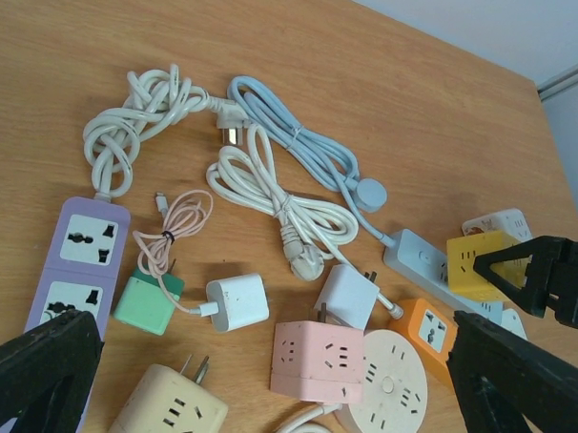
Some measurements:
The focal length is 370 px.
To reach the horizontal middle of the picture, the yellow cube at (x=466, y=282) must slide left.
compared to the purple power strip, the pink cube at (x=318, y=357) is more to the right in this shot.
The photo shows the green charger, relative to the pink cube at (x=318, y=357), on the left.
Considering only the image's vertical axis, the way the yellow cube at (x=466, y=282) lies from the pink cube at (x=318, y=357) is up.
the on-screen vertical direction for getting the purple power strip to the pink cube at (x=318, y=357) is down
